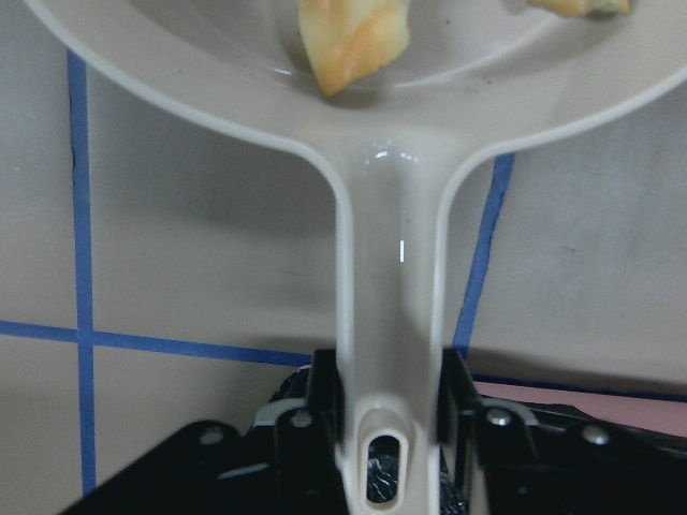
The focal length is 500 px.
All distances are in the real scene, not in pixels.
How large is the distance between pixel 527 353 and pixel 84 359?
0.947 ft

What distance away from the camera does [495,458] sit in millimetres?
92

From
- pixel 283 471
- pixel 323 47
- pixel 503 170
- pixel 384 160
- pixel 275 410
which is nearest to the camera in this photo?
pixel 283 471

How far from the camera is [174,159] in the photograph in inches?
11.38

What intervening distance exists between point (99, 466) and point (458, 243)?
290mm

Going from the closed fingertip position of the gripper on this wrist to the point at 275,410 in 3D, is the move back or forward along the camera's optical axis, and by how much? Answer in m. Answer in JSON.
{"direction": "back", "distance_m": 0.045}

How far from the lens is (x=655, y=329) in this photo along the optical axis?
0.33 metres

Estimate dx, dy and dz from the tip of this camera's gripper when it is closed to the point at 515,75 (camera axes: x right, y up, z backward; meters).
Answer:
(0.045, 0.101, -0.013)

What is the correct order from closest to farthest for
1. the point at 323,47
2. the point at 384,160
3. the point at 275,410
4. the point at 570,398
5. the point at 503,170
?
the point at 275,410 < the point at 384,160 < the point at 323,47 < the point at 503,170 < the point at 570,398

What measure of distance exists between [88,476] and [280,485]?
0.34m

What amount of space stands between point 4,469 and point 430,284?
363 millimetres

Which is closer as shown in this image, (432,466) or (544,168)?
(432,466)

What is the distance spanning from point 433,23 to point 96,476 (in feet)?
1.18

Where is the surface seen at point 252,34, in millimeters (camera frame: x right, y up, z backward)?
(-36, 79, -179)

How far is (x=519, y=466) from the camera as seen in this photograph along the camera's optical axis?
8.8 centimetres

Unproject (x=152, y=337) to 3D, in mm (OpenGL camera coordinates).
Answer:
(-128, -52, -321)

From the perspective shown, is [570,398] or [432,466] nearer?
[432,466]

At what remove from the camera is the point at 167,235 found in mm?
302

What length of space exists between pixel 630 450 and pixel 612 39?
0.12m

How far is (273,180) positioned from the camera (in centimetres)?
29.3

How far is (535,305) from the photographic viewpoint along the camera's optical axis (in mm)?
318

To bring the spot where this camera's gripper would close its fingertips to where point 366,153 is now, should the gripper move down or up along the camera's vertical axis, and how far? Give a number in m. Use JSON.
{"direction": "up", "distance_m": 0.068}

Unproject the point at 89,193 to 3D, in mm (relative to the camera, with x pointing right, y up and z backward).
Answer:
(-154, 36, -294)

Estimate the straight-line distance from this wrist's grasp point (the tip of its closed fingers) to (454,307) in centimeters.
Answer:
16.7

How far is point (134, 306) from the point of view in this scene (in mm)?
315

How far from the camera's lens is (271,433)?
106 mm

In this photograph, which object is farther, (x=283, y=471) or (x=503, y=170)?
(x=503, y=170)
